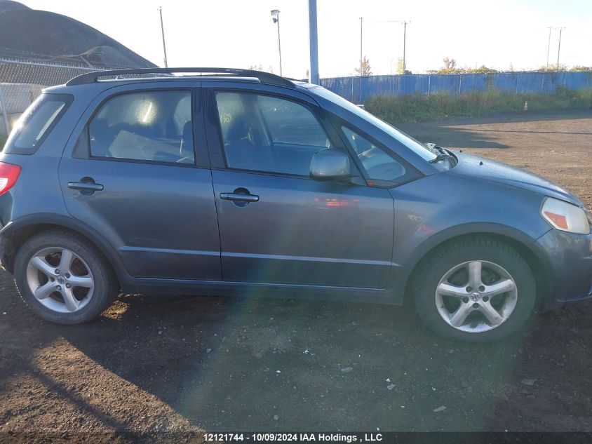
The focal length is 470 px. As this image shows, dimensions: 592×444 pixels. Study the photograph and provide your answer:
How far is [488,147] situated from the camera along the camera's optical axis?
14488 mm

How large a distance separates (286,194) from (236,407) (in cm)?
139

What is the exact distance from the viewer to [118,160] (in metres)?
3.50

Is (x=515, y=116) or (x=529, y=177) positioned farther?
(x=515, y=116)

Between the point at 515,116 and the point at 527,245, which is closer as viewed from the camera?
the point at 527,245

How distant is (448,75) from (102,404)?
33114 mm

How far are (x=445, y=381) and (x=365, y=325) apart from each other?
82 cm

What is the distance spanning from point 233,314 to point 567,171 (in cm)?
867

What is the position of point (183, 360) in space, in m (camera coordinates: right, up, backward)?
(-0.77, -0.95, -3.25)

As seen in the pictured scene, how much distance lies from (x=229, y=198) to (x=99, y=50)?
34.7 meters

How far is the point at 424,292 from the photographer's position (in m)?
3.31

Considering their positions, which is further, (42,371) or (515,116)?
(515,116)

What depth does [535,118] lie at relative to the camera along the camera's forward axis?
26.1 m

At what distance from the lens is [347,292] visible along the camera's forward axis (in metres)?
3.42

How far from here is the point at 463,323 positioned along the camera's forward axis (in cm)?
336

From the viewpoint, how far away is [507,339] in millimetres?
3419

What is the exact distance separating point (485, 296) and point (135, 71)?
299 cm

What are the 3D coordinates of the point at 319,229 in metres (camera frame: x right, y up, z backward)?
(0.16, -0.05, -3.28)

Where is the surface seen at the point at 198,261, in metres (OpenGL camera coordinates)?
(-0.71, -0.29, -3.49)

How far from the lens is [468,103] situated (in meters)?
29.8

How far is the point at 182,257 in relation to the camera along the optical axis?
11.5 feet
